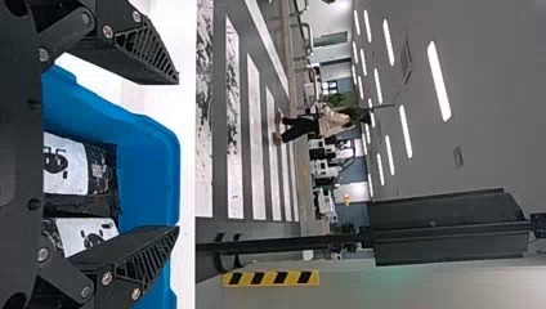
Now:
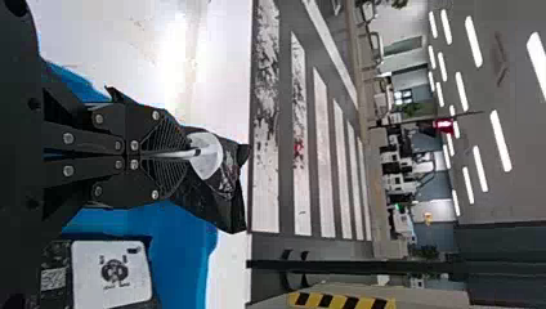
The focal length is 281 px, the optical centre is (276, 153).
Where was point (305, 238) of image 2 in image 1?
[238, 222]
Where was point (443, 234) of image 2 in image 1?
[359, 213]
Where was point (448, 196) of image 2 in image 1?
[365, 179]
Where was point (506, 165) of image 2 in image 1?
[409, 152]
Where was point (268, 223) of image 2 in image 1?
[201, 208]
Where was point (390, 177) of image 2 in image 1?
[316, 162]
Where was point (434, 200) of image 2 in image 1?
[353, 183]
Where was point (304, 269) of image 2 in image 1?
[237, 250]
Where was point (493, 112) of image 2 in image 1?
[401, 107]
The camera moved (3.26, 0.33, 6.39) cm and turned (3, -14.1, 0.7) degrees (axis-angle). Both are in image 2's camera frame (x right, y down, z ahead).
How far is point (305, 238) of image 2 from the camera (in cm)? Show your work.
In image 1: (238, 222)
Lens distortion: small
With the camera's turn undone = (238, 222) rotated by (-3, 14.1, -0.7) degrees = (308, 238)
Disparity in x = 308 − 305 = 3 px, too small to triangulate
Depth ≈ 271.5 cm
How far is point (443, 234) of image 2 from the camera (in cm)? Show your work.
In image 1: (359, 213)
Lens distortion: small
With the camera's turn undone = (359, 213) rotated by (-3, 14.1, -0.7) degrees = (445, 235)
Disparity in x = 445 − 443 = 2 px, too small to triangulate
Depth ≈ 664.3 cm
